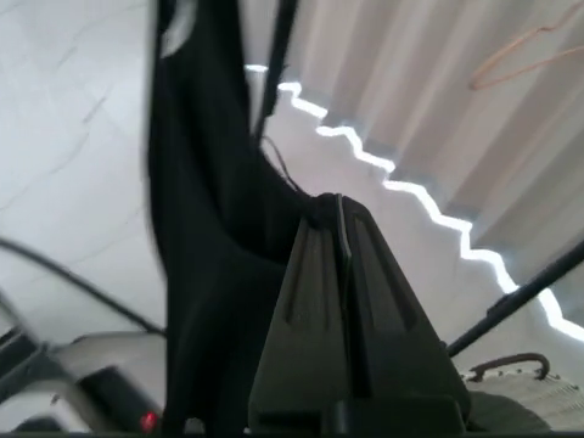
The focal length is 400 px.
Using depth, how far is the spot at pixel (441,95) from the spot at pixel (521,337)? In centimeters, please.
83.3 cm
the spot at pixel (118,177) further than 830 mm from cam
yes
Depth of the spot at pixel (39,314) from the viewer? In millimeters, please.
1024 mm
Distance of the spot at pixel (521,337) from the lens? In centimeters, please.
126.6 cm
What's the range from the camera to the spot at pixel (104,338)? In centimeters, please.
80.5 cm
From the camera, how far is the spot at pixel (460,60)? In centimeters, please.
116.0 cm
